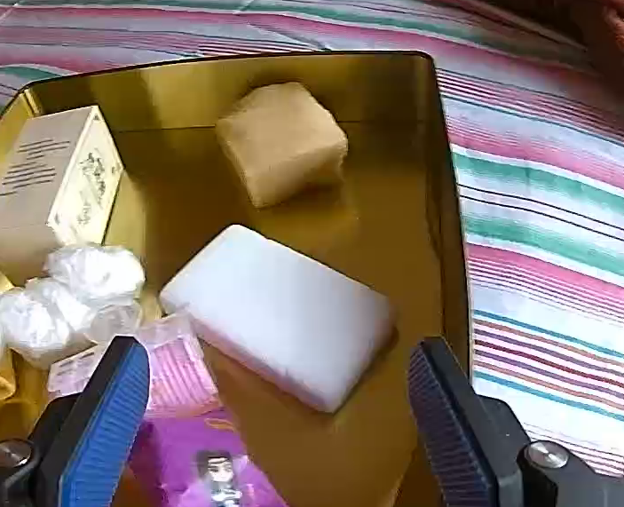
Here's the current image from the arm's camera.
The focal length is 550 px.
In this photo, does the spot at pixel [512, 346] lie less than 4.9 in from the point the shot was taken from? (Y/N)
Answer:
N
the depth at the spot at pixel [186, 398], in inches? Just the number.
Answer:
8.0
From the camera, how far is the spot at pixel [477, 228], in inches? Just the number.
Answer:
11.0
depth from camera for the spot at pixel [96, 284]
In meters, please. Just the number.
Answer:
0.240
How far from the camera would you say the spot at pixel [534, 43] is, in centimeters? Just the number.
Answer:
37.8
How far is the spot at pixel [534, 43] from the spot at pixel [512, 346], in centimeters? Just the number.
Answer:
26.2
